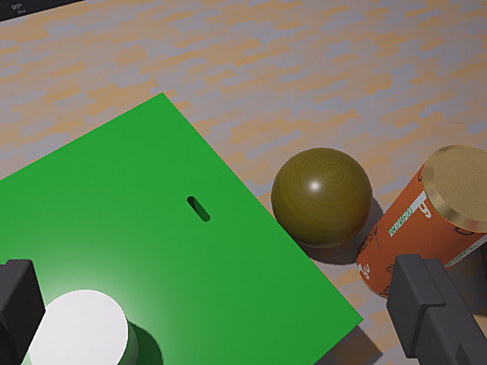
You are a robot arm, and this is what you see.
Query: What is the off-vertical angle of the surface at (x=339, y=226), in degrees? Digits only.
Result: 28
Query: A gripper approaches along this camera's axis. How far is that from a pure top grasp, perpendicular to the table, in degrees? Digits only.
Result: 29
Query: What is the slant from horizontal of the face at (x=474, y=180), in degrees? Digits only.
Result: 0
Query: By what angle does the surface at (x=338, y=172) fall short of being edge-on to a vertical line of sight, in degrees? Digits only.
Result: 82
